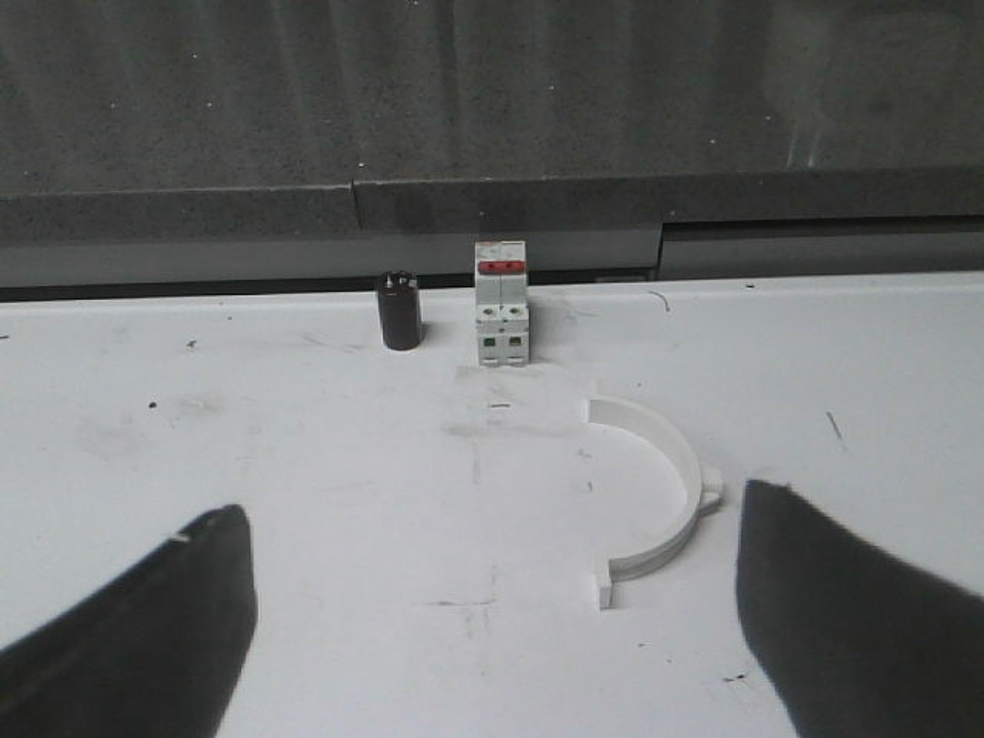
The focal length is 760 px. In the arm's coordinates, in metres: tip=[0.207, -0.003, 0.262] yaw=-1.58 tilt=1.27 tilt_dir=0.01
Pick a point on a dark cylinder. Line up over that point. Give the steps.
Dark cylinder: pixel (397, 292)
Where the gripper would land: below the image
Gap right in the image ≈ -0.077 m
Gap up in the image ≈ 0.354 m
Image right, in the arm's axes = (cos(yaw), sin(yaw)) = (cos(-1.58), sin(-1.58)) = (-0.009, -1.000)
Image up, in the arm's axes = (-sin(yaw), cos(yaw)) = (1.000, -0.009)
Move = gap right × image right + gap up × image up = -0.077 × (-0.009, -1.000) + 0.354 × (1.000, -0.009) = (0.355, 0.074) m
Target = tip + move = (0.207, -0.003) + (0.355, 0.074) = (0.562, 0.071) m
Distance to move = √(0.355² + 0.074²) = 0.363 m
Lined up before moving (within 0.02 m)? 0.363 ≥ 0.02, so no
